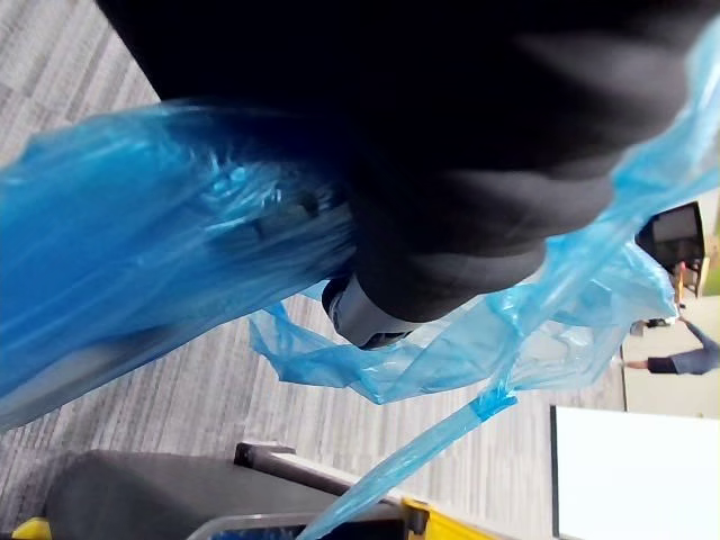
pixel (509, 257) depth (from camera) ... 74 mm
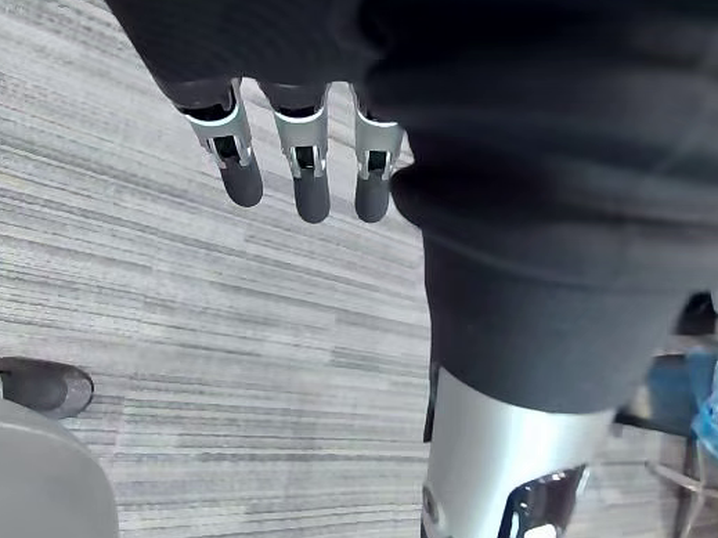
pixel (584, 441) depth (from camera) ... 72 mm
